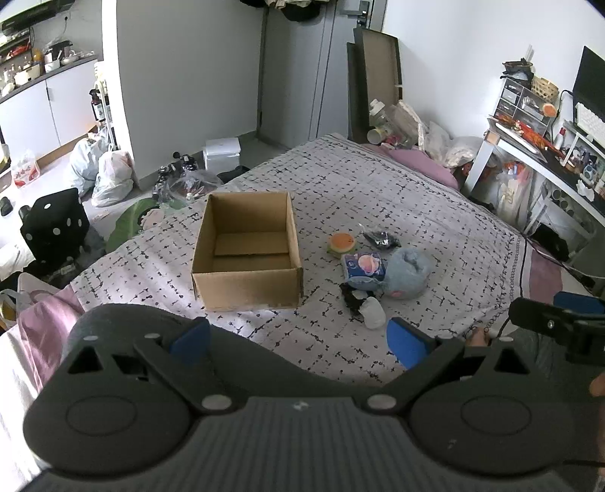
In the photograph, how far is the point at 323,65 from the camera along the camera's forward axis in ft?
4.114

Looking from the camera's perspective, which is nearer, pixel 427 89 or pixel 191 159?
pixel 427 89

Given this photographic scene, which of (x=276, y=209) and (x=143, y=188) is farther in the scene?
(x=143, y=188)

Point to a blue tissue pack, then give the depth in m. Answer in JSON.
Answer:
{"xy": [364, 266], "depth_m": 0.473}

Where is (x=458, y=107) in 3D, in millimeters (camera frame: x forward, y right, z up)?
(953, 683, 626)

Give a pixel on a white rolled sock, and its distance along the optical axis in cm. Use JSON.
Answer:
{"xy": [373, 317], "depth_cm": 40.4}

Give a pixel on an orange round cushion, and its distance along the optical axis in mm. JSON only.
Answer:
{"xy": [342, 244], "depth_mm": 510}

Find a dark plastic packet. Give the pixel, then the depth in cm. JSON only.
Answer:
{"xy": [380, 239], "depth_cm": 50.9}

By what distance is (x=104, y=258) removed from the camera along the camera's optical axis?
1.511 feet

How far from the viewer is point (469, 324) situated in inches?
15.67

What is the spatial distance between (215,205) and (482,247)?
60.4 cm

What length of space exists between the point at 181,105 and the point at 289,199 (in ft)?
3.955

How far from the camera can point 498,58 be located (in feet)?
2.277

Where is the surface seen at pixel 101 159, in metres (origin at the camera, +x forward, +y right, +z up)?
(1.119, -1.011, 0.478)

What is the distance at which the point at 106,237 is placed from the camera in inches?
43.19

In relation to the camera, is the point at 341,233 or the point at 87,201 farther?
the point at 87,201

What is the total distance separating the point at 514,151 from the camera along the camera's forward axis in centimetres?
57.6

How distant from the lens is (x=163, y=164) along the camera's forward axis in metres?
1.391

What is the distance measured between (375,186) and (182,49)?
1.203m

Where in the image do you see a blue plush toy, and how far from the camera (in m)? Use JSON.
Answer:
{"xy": [407, 273], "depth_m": 0.425}

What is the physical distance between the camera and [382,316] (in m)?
0.409

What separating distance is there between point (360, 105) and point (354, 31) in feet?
0.965

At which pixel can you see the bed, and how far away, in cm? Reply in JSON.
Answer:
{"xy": [435, 212], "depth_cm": 64.7}
